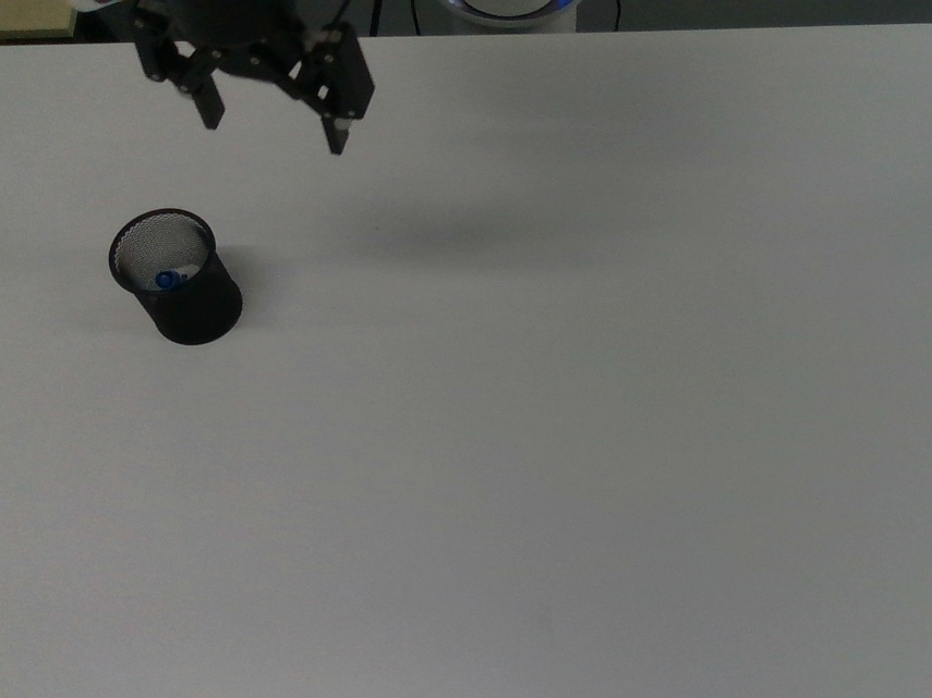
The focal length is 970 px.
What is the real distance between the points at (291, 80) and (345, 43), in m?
0.046
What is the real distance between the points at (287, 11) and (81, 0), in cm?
11.8
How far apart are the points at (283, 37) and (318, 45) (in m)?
0.021
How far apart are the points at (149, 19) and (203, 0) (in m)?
0.087
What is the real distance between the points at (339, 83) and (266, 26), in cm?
5.8
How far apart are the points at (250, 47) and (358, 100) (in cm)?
7.1
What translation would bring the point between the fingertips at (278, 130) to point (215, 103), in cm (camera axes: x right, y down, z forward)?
-4.1, -1.6, -1.0
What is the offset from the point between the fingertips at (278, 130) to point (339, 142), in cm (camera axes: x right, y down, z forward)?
4.7, 1.2, -1.3
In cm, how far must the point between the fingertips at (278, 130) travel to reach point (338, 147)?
5.1
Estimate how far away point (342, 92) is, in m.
0.625
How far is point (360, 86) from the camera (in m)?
0.645
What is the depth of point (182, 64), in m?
0.652
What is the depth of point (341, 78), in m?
0.614
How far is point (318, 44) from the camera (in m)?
0.602
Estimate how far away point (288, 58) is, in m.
0.609
